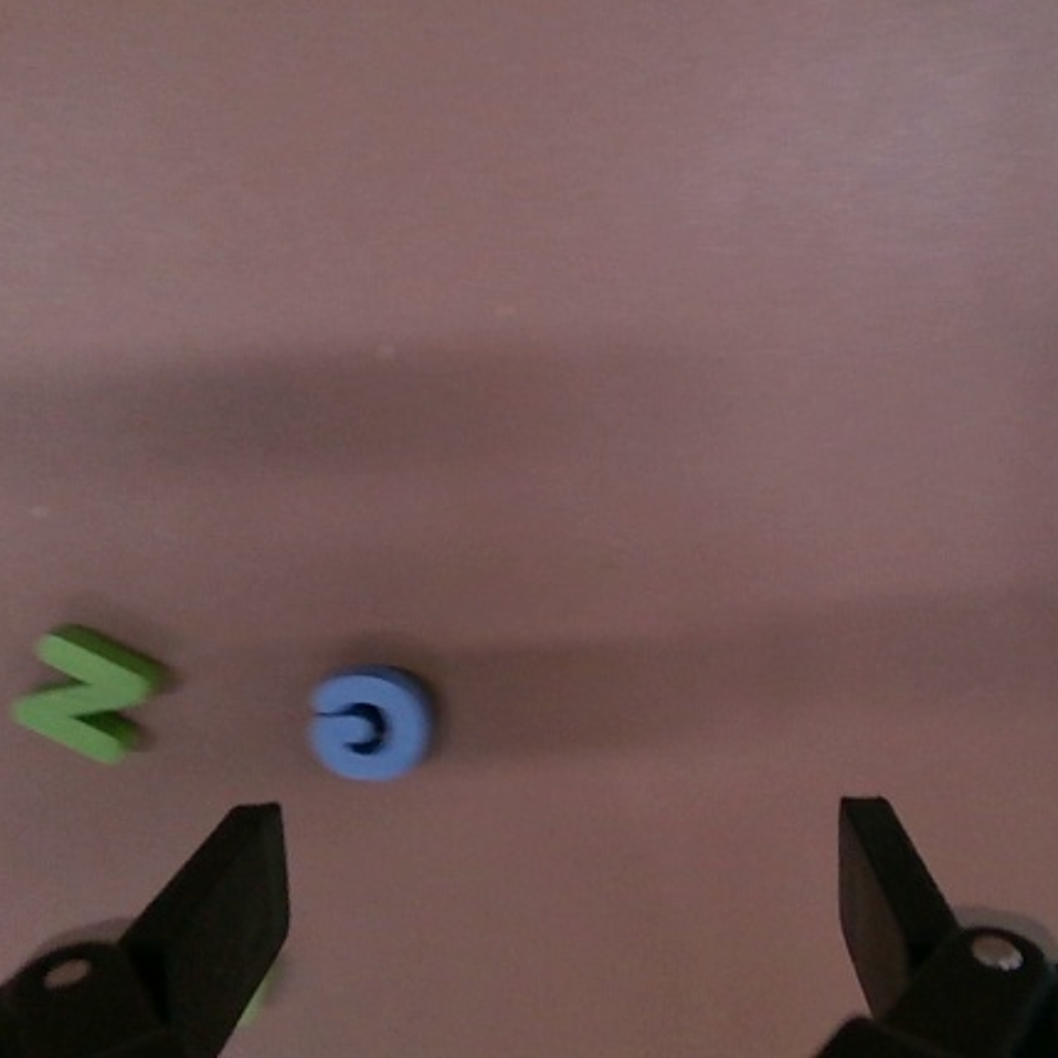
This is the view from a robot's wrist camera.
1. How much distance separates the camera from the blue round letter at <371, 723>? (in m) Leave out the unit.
0.260
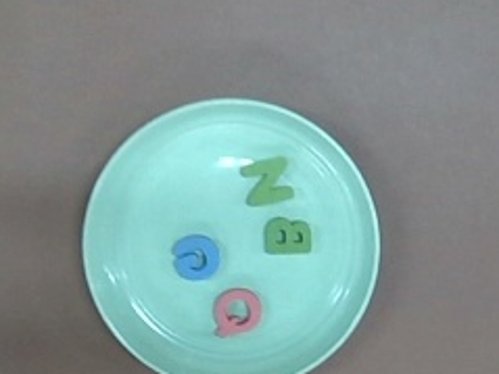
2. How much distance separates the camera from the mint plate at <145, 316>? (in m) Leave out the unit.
0.565
